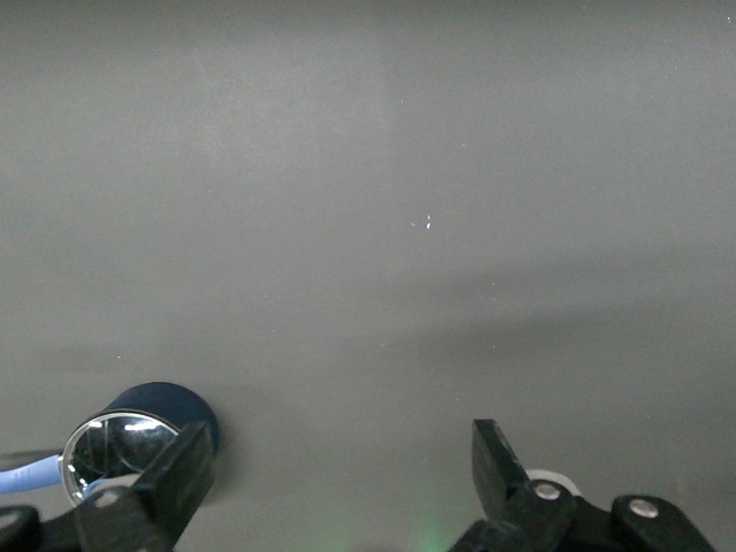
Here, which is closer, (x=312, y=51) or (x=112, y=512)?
(x=112, y=512)

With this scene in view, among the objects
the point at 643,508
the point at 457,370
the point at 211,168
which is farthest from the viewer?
the point at 457,370

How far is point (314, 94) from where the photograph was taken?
51.8 cm

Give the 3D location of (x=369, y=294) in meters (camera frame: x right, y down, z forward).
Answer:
(-0.003, 0.018, 0.575)

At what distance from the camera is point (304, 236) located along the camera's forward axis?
55.8 centimetres

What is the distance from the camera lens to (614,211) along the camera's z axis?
1.795 ft

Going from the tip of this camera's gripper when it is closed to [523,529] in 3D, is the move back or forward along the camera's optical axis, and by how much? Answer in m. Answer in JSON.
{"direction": "back", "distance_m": 0.074}

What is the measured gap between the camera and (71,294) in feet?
1.90

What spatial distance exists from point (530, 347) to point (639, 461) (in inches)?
9.63

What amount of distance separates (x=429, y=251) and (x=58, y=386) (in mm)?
542

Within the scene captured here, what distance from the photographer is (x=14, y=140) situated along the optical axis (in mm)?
533

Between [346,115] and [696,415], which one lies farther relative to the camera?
[696,415]

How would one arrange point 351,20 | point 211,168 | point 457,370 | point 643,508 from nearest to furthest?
1. point 643,508
2. point 351,20
3. point 211,168
4. point 457,370

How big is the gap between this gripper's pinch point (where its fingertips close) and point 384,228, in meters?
0.41

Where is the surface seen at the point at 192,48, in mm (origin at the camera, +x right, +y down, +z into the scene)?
(-206, -266, 507)

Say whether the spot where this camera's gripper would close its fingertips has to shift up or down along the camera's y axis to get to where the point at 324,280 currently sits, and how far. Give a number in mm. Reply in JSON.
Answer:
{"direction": "up", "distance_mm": 63}

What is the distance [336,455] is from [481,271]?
329 mm

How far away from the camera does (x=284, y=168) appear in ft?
1.77

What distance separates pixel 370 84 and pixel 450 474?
533 millimetres

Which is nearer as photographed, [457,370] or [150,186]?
[150,186]

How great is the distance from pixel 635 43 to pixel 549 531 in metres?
0.58

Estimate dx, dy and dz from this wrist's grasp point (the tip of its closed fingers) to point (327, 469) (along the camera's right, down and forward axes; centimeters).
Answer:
(-5.4, 20.9, 47.3)

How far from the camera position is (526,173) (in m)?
0.54

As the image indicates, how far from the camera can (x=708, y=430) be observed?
619 millimetres

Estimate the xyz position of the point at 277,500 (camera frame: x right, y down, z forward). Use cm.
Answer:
(-13.8, 32.3, 65.1)

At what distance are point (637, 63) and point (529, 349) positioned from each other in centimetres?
36.3

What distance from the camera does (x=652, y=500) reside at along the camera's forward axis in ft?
0.32
